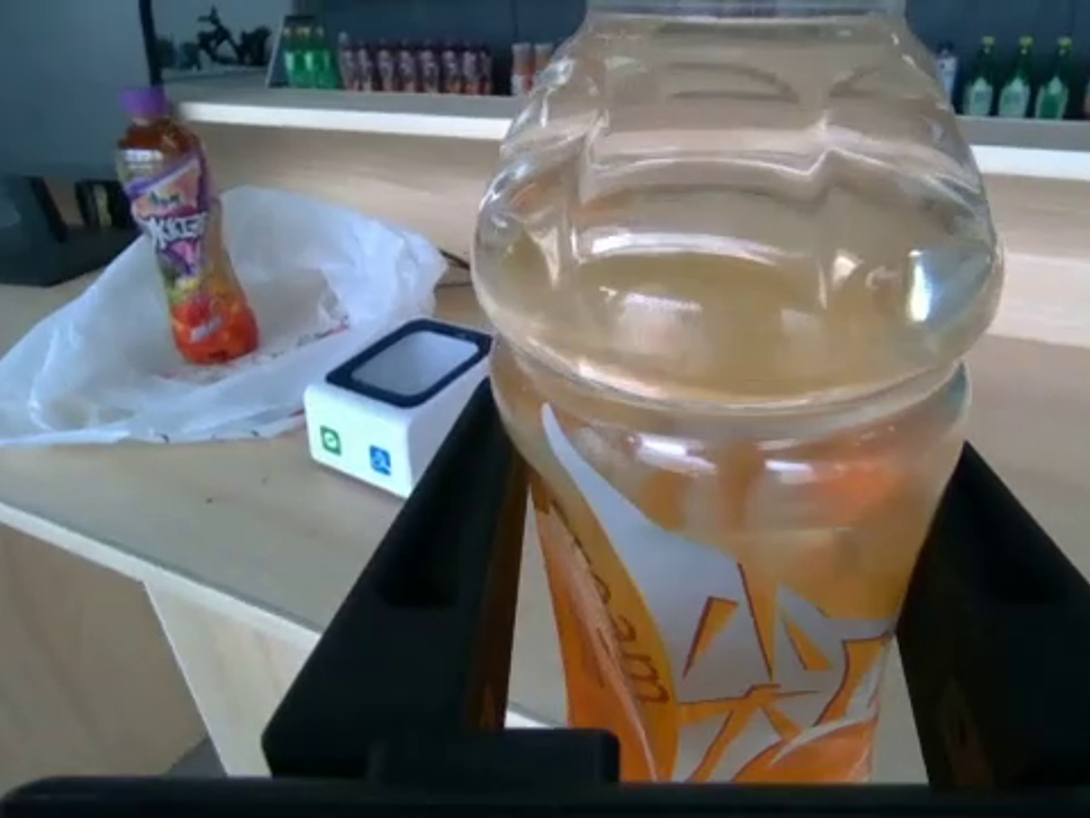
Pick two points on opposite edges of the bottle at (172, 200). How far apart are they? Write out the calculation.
Actual size ~ 22.0 cm
Edges: (138, 89), (222, 363)
Size in the image = sqrt((222 - 138)**2 + (363 - 89)**2) = 287 px
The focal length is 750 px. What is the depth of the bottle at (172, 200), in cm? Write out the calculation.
Depth = focal length * actual size / size in the image = 750 * 22.0 / 287 = 57.5 cm
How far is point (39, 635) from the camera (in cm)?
111.9
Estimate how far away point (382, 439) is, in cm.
44.5
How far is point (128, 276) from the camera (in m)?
0.622
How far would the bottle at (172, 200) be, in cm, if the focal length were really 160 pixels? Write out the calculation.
Depth = focal length * actual size / size in the image = 160 * 22.0 / 287 = 12.3 cm
